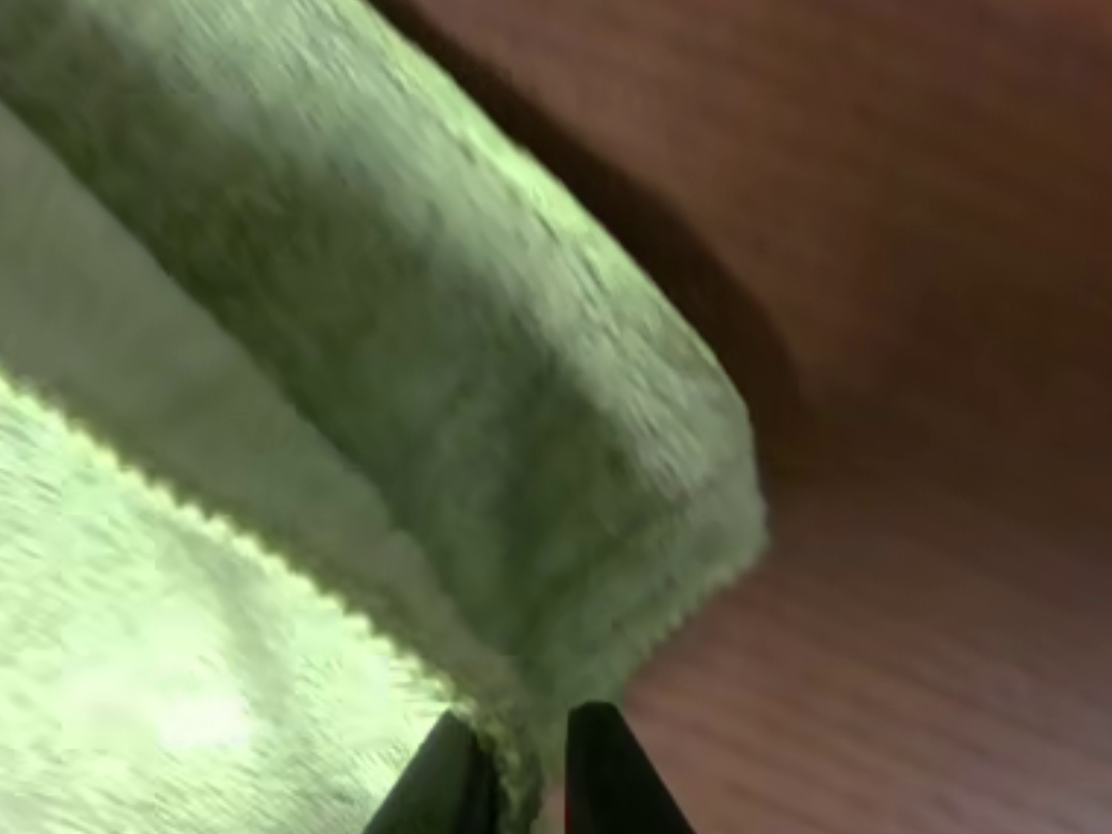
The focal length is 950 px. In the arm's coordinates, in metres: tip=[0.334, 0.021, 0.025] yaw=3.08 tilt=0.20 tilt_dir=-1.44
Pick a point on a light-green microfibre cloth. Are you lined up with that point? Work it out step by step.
Light-green microfibre cloth: pixel (174, 434)
Where the gripper would land: (530, 643)
Error right in the picture ≈ -0.044 m
Error up in the picture ≈ 0.027 m
Picture right, in the arm's axes = (cos(yaw), sin(yaw)) = (cos(3.08), sin(3.08)) = (-0.998, 0.062)
Picture up, in the arm's axes = (-sin(yaw), cos(yaw)) = (-0.062, -0.998)
Move = error right * picture right + error up * picture up = -0.044 * (-0.998, 0.062) + 0.027 * (-0.062, -0.998) = (0.042, -0.030) m
Target = tip + move = (0.334, 0.021) + (0.042, -0.030) = (0.376, -0.009) m
Distance to move = sqrt(0.042^2 + (-0.030)^2) = 0.052 m
Lined up (within 0.02 m)? 0.052 >= 0.02, so no
